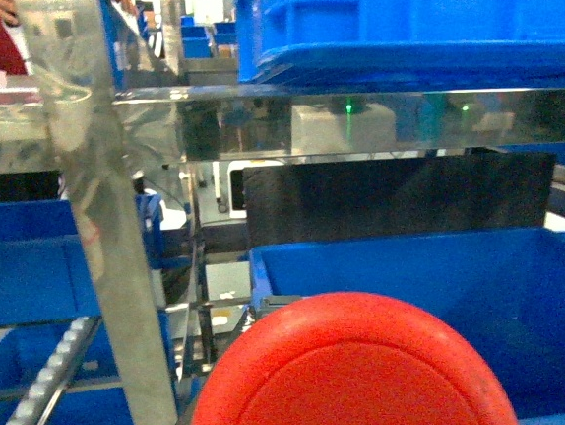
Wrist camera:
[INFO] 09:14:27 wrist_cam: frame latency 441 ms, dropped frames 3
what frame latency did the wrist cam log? The wrist cam logged a frame latency of 441 ms.
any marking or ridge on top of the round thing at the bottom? Yes, there's a circular ridge running around inside its outer edge.
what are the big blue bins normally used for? storing and moving items
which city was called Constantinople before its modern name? Istanbul was formerly called Constantinople.
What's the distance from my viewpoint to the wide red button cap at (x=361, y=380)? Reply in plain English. Around 6.0 centimeters.
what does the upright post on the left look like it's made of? It looks like metal.
